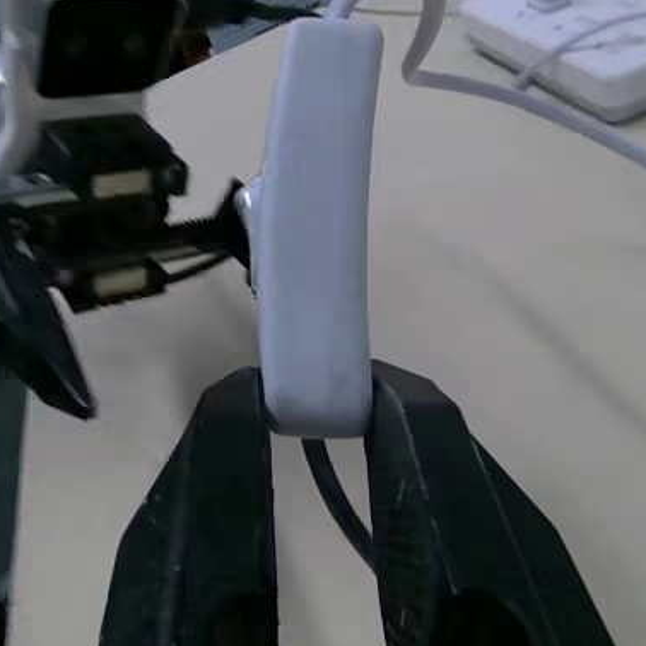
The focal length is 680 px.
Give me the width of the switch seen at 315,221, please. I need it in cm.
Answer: 1.6 centimetres
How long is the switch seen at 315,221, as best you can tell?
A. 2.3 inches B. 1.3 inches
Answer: A.
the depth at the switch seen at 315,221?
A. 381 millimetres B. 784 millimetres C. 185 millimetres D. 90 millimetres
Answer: D.
